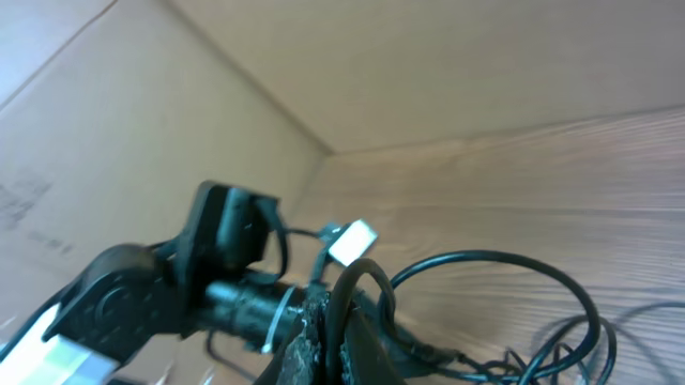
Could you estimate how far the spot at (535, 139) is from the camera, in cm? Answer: Approx. 58.9 centimetres
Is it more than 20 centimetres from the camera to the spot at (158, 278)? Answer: Yes
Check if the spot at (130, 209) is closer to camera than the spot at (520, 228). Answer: No
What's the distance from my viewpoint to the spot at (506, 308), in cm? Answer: Approx. 47.4 centimetres
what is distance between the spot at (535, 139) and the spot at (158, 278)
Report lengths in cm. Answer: Approx. 59.5 centimetres
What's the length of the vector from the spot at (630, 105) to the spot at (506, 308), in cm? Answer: Approx. 34.1 centimetres
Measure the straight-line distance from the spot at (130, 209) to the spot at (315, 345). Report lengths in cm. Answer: Approx. 92.8 centimetres
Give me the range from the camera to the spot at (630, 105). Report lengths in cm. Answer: Approx. 49.2 centimetres
